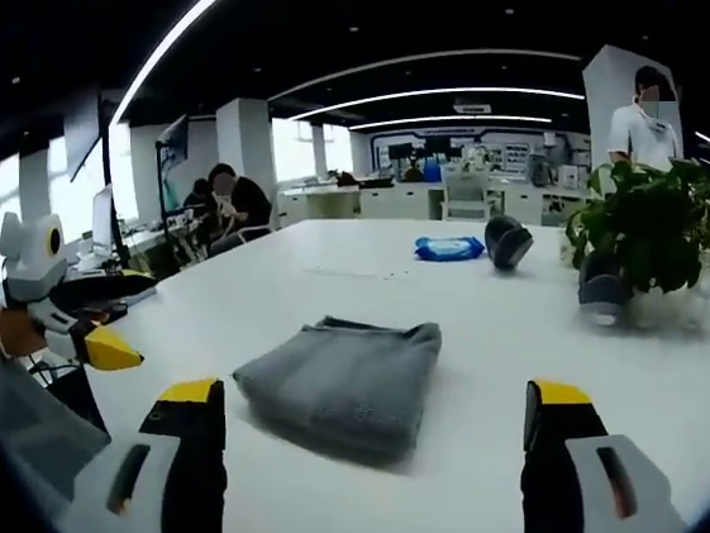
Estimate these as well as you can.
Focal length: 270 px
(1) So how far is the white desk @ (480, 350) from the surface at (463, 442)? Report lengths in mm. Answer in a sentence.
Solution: A straight line from the white desk @ (480, 350) to the surface at (463, 442) would be 149 mm long.
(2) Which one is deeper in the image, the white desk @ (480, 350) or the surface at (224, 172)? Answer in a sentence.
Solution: Given the surface at (224, 172) and the white desk @ (480, 350), the farther one from the lens is the surface at (224, 172).
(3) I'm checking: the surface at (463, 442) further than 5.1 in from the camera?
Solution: yes
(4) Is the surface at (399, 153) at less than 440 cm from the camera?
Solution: no
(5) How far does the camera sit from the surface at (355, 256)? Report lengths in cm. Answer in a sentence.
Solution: The estimated depth of the surface at (355, 256) from the camera is 73.6 cm.
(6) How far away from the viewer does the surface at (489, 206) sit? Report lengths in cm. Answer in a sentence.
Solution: Relative to the camera, the surface at (489, 206) sits at a depth of 242.8 cm.
